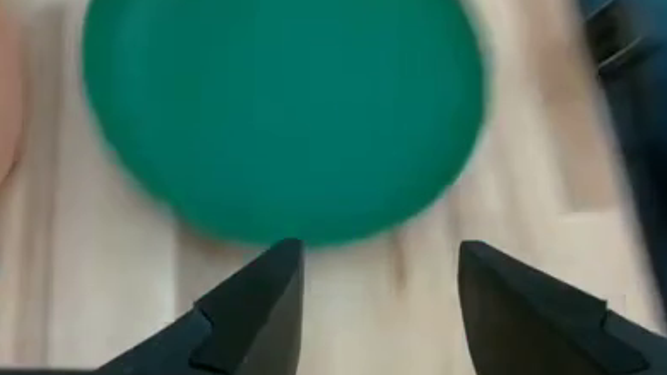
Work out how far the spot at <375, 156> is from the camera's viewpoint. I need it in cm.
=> 36.6 cm
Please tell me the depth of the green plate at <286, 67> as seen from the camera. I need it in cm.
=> 37.5 cm
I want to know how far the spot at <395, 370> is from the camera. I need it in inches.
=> 13.5 in
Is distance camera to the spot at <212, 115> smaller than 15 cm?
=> No
